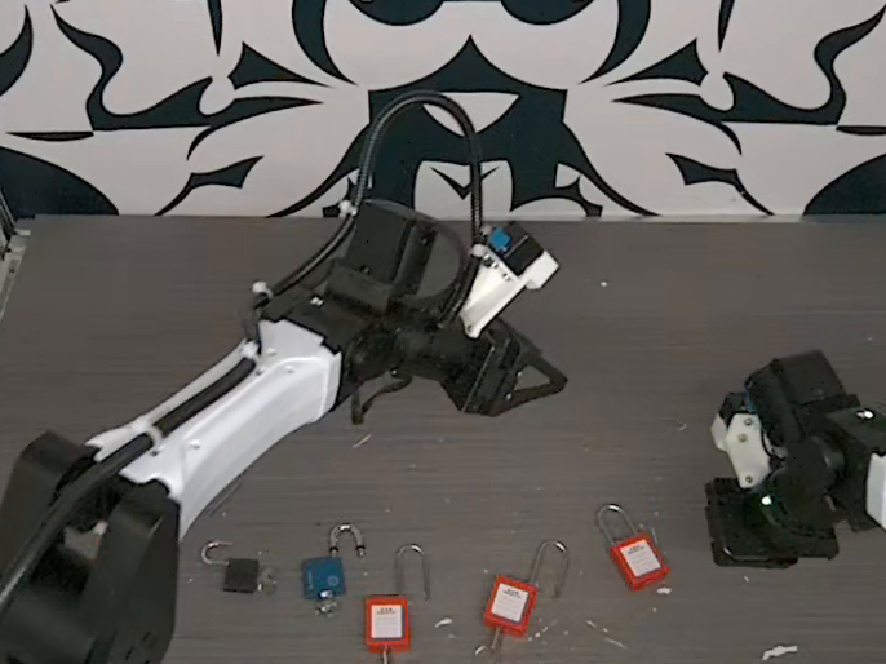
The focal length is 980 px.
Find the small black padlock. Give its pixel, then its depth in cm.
(235, 574), 94.0 cm
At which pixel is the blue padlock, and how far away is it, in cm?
(328, 575), 92.7 cm
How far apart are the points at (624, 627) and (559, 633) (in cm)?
6.3
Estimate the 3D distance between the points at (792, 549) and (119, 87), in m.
0.86
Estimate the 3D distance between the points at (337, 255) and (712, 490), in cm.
36.2
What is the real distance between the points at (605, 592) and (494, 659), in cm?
12.8
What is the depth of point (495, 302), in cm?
78.2
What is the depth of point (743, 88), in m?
1.16
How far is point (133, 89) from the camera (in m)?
1.14
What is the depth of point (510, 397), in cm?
79.7
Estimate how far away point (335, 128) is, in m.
1.18
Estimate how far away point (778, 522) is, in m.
0.75
